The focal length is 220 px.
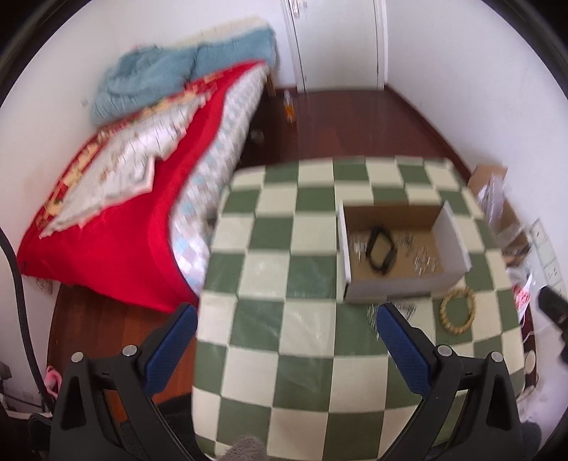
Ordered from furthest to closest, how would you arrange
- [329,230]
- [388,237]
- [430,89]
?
[430,89] > [329,230] > [388,237]

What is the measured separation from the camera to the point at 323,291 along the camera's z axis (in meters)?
0.302

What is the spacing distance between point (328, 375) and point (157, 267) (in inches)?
14.69

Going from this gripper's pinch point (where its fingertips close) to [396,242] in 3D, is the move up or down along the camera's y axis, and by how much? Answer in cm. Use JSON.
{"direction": "up", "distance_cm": 3.2}

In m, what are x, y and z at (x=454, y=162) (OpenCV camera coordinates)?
(1.025, -0.471, 0.963)

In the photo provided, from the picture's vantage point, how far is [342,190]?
0.401m

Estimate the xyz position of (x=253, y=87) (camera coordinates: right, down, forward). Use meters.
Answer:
(-0.164, -0.795, 0.916)

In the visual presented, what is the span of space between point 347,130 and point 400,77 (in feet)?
3.092

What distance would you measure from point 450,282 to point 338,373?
196mm

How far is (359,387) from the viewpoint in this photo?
0.220 meters

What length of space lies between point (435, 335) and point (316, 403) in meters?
0.187

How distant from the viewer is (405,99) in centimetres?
138.3

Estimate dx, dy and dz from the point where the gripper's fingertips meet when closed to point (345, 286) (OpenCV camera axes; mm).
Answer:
(72, 20, 117)

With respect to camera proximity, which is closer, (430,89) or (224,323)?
(224,323)

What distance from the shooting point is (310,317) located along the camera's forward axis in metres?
0.284

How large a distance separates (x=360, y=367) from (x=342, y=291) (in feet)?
0.366

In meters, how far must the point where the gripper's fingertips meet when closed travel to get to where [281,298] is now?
0.182

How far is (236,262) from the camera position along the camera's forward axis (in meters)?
0.352

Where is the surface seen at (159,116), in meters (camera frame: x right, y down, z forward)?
(-0.670, -0.661, 0.875)

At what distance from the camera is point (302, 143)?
4.104 ft

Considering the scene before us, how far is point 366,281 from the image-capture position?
0.763 feet

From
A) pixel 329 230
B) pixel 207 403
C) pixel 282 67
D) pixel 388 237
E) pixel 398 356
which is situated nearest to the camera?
pixel 398 356

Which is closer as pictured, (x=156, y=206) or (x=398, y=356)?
(x=398, y=356)

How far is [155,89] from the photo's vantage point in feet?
3.662

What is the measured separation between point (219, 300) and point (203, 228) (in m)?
0.163

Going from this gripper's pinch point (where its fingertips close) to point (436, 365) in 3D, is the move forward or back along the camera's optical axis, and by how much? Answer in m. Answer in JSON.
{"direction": "back", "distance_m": 0.075}

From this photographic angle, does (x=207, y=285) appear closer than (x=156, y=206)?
Yes
